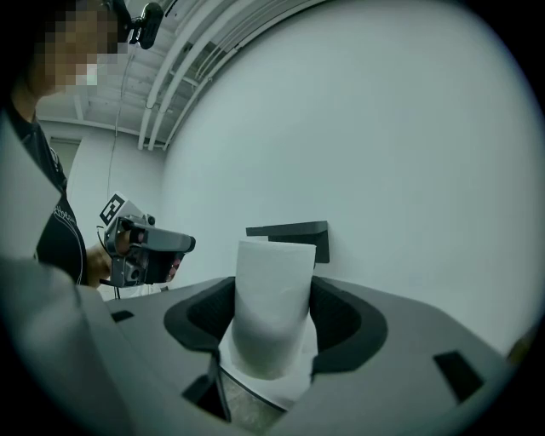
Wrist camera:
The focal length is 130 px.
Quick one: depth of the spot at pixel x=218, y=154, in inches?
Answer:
23.5 inches
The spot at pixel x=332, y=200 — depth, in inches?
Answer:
10.8 inches
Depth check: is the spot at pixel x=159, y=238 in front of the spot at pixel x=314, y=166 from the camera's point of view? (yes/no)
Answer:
Yes
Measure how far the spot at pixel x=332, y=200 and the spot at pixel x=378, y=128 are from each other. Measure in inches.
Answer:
8.1 inches
